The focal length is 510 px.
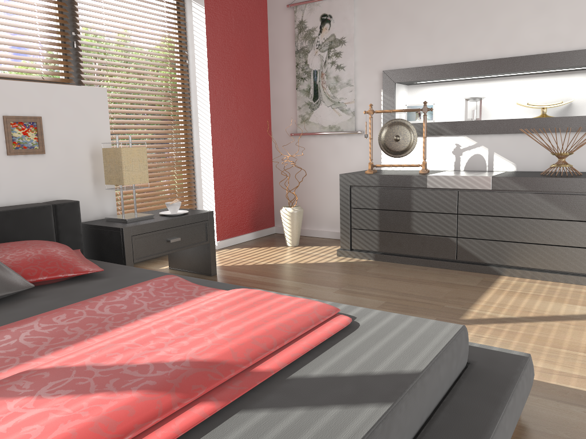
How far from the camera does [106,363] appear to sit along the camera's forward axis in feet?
3.85

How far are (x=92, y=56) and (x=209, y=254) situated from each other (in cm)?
148

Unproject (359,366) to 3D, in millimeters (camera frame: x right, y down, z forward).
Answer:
(162, 359, 1240)

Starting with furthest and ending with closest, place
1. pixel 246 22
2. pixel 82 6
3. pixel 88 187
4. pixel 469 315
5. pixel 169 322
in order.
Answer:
pixel 246 22 > pixel 82 6 > pixel 88 187 > pixel 469 315 > pixel 169 322

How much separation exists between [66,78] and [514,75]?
3.04m

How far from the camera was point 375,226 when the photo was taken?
3.56m

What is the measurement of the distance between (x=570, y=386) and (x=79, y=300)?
68.6 inches

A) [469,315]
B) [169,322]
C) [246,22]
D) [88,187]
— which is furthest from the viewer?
[246,22]

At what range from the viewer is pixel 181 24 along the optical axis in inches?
154

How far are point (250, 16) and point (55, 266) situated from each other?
299 centimetres

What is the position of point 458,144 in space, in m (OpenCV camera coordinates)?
(1.21, -0.55, 3.71)

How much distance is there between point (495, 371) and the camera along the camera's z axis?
1.46 meters

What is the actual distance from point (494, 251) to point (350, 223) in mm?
1005

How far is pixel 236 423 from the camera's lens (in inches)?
39.5

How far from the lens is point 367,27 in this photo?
13.0ft

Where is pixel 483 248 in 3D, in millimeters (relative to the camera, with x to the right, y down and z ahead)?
(1189, 184, 3172)

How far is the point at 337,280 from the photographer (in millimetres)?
3114

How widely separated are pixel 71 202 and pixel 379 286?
1770mm

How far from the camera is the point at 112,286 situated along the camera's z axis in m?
2.00

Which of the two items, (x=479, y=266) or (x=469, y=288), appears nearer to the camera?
(x=469, y=288)

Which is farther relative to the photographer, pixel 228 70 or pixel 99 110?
pixel 228 70

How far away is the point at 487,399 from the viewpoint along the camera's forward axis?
1.30 m

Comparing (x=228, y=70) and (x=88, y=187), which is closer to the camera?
(x=88, y=187)
